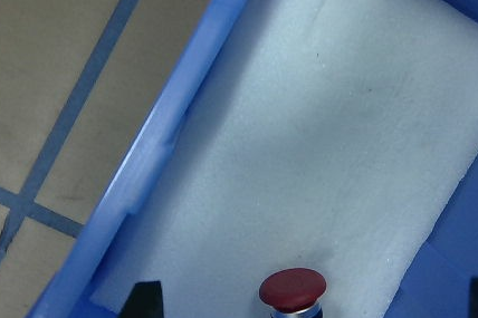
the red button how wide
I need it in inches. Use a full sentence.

The breadth of the red button is about 1.5 inches.

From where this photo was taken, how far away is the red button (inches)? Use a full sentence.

The depth of the red button is 11.4 inches.

